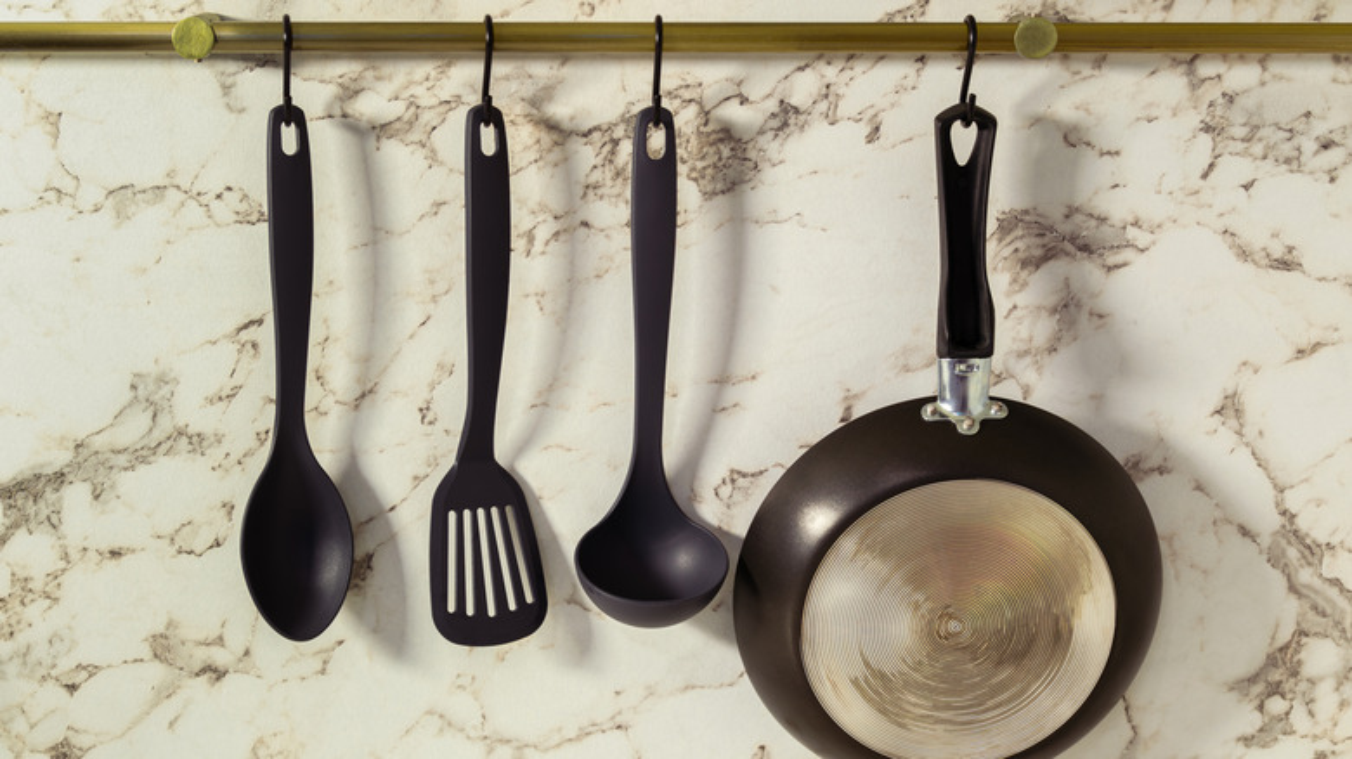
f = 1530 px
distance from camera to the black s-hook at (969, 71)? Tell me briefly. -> It's roughly 865 mm from the lens.
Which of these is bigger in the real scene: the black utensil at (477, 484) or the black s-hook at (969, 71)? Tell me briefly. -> bigger is the black utensil
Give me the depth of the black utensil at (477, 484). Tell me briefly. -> It's 907 mm away.
